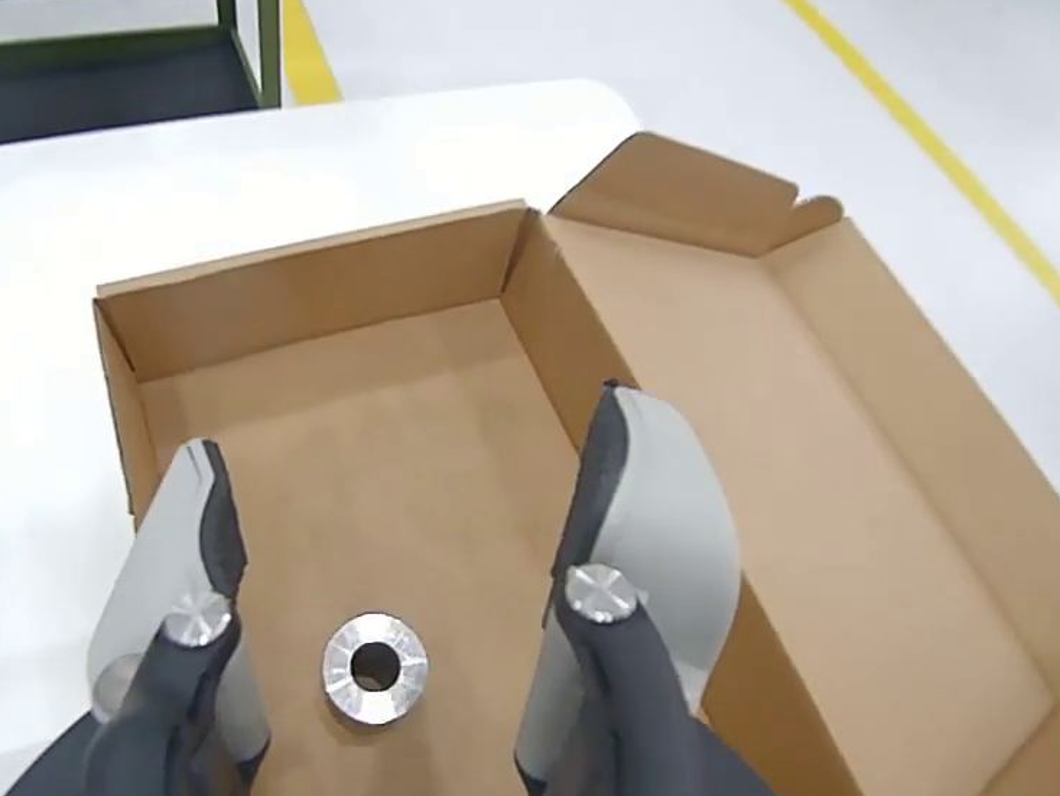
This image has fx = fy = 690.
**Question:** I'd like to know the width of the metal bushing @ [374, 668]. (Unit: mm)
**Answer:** Just about 43 millimeters.

